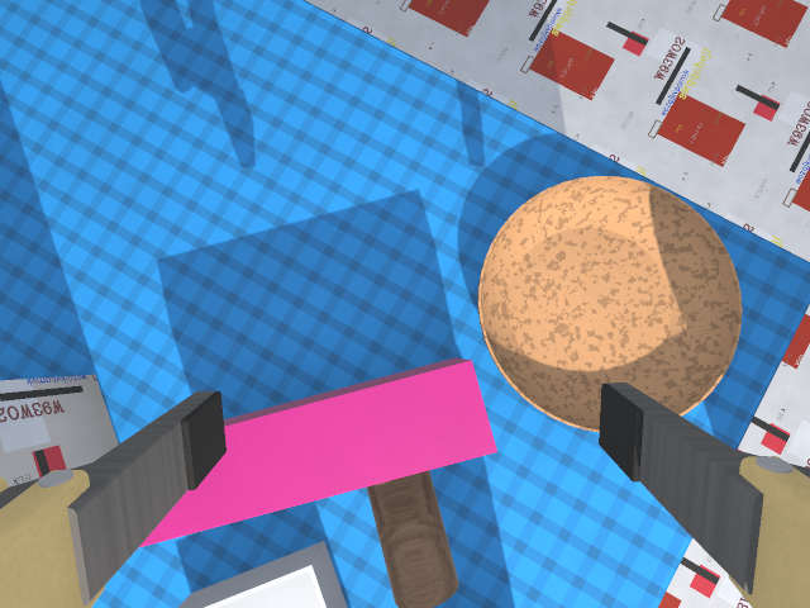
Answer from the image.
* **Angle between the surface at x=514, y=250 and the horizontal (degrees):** 35
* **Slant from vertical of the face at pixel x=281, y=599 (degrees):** 90
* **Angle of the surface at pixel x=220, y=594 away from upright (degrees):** 0
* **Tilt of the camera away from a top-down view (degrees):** 7
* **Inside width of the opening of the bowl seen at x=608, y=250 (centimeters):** 11.5
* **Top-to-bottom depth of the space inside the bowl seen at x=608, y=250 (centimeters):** 2.3
